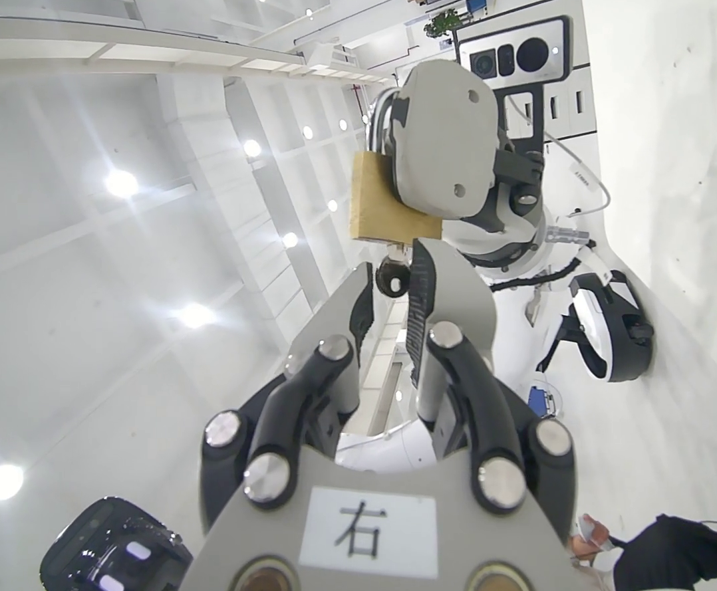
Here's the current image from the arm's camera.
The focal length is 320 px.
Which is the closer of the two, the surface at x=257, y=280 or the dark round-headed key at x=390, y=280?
the dark round-headed key at x=390, y=280

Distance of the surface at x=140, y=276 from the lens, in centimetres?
about 324.9 cm

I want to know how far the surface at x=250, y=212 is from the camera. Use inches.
about 171.9 in

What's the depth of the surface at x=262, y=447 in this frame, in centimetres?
about 7.7 cm

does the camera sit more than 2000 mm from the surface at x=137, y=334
yes

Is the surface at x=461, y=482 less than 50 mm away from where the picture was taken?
no

